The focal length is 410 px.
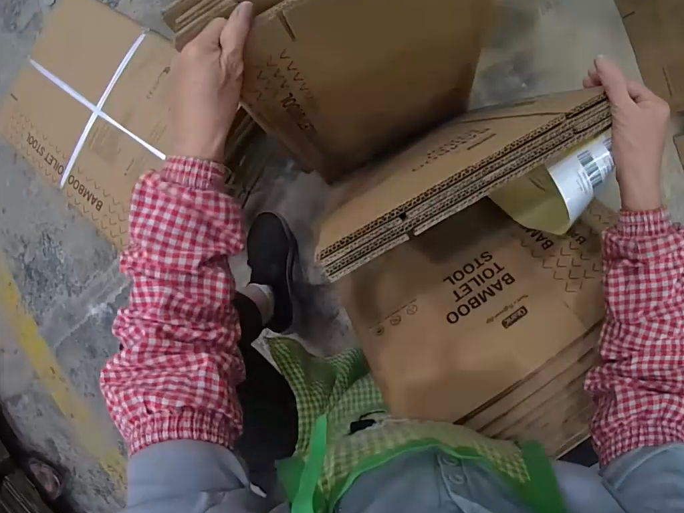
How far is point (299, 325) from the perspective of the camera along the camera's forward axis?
0.822 meters

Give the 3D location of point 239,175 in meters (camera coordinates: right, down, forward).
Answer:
(-0.199, -0.154, 0.766)

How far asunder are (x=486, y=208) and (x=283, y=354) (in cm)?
36.4

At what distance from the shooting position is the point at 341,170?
0.764 meters

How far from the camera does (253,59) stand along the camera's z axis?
1.165 feet

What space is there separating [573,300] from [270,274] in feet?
1.729

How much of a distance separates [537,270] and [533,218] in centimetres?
8.3

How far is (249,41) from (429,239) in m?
0.393

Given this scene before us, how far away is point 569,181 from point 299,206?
561 millimetres

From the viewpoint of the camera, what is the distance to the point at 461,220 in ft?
1.964

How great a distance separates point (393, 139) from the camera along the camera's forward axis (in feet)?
2.329

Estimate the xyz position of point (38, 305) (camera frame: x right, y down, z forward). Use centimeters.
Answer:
(-84.2, 13.9, 90.1)

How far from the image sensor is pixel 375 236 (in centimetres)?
32.3

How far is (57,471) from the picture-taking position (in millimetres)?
922

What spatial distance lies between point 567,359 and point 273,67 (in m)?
0.443

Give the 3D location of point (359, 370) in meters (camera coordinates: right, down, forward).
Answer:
(0.025, 0.172, 0.602)

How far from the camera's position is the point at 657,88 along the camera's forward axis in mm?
670

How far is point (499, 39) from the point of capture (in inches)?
28.49
